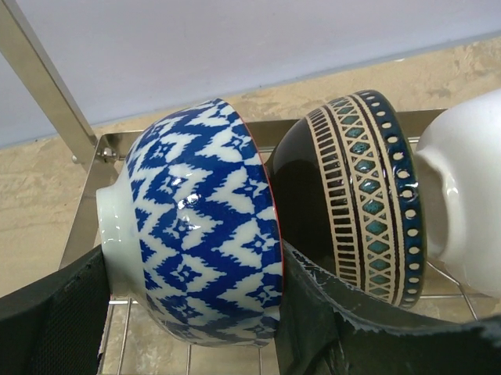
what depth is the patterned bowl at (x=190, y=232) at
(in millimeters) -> 103 mm
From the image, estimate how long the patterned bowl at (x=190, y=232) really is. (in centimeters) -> 9 cm
